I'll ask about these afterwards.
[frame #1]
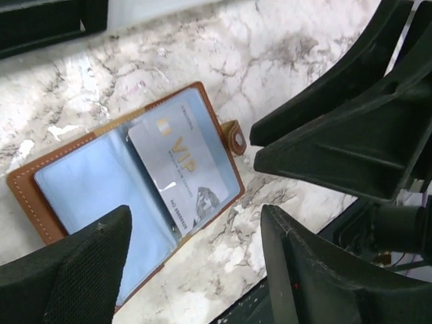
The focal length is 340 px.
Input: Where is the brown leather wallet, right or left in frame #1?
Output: left
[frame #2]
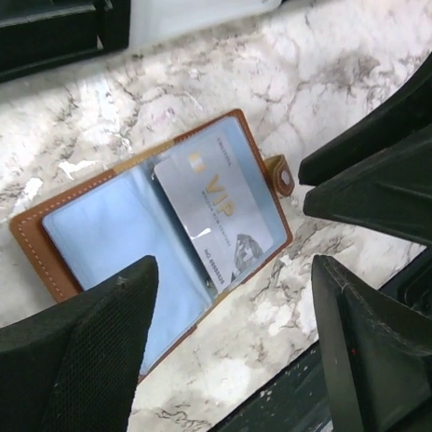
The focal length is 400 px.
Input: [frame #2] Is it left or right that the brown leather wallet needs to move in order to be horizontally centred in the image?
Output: right
